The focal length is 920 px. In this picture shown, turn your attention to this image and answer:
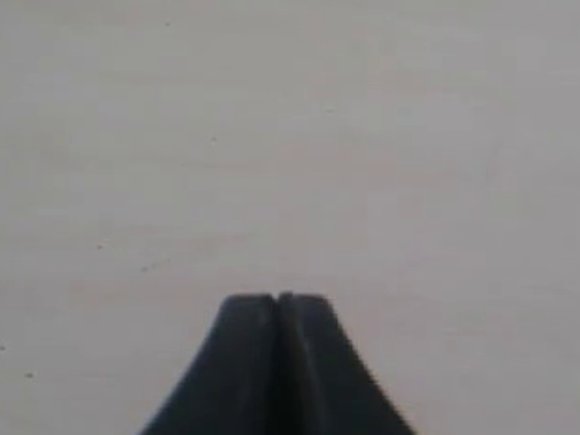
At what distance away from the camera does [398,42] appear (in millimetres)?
550

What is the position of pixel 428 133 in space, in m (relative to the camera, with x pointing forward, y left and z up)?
(0.477, -0.072, 0.044)

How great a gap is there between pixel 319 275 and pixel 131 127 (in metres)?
0.131

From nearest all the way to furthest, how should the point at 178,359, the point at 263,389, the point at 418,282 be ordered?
1. the point at 263,389
2. the point at 178,359
3. the point at 418,282

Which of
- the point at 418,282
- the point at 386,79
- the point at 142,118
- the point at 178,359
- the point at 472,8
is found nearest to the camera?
the point at 178,359

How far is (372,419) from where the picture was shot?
0.289 ft

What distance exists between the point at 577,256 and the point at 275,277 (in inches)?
5.37

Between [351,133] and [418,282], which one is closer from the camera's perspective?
[418,282]

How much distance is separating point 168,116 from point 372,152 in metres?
0.105

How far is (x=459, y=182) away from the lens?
447 mm

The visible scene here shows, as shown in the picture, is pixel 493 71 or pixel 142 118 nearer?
pixel 142 118

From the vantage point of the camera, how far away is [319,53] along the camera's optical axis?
0.530 meters

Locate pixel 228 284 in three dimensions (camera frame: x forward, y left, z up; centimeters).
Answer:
(37.7, 2.5, -2.7)

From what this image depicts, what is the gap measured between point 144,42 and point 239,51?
0.055 metres

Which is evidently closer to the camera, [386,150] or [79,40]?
[386,150]

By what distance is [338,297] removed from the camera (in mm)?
378

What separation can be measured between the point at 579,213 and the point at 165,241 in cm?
19.4

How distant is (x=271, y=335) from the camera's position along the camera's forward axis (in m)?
0.104

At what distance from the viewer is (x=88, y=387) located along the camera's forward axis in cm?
33.2

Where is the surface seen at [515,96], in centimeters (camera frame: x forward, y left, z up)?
(51.3, -12.7, 6.8)

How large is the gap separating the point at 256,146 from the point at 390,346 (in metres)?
0.136

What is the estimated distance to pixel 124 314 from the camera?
14.14 inches

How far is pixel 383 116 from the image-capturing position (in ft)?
1.591
